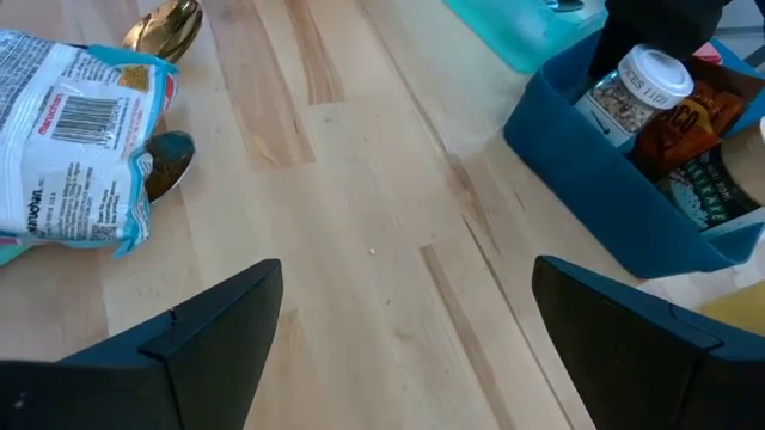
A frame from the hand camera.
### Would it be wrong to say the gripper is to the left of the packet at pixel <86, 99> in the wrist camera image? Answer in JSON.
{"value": "yes"}

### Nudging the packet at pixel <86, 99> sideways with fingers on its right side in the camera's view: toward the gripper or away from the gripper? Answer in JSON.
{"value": "away from the gripper"}

